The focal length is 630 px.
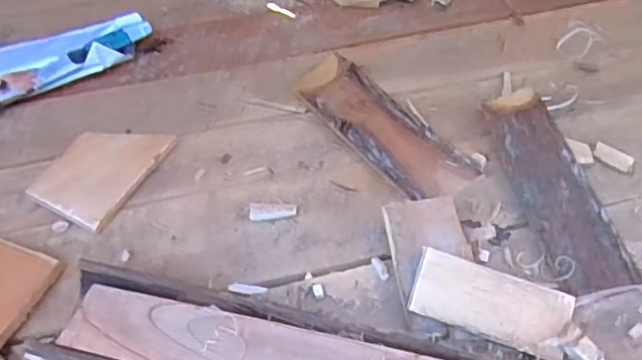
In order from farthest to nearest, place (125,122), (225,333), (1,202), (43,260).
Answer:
(125,122), (1,202), (43,260), (225,333)

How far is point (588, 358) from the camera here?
0.55 meters

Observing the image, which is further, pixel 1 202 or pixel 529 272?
pixel 1 202

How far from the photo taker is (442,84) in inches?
30.53

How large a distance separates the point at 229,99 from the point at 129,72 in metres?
0.14

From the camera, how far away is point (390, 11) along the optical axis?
855 mm

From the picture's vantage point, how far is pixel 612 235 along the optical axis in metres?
0.62

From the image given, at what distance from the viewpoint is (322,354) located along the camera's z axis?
50.5 centimetres

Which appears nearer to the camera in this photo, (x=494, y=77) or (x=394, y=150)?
(x=394, y=150)

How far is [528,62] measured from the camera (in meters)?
0.80

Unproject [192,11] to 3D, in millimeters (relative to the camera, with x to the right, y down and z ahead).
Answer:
(-177, -232, 868)

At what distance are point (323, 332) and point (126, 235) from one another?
9.84 inches

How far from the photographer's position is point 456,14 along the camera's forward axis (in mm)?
858

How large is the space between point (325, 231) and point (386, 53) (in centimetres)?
27.9

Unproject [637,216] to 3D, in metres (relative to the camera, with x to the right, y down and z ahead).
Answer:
(0.327, 0.038, 0.651)

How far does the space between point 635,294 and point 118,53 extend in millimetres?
633

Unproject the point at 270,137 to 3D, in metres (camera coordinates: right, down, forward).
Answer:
(-0.059, -0.049, 0.728)

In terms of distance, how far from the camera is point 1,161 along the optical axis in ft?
2.34

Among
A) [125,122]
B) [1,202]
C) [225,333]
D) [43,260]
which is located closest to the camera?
[225,333]

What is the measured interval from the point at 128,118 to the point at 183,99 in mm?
69

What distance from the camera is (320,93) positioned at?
0.75 meters

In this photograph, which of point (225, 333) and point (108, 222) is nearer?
point (225, 333)

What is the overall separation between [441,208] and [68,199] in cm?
38.1
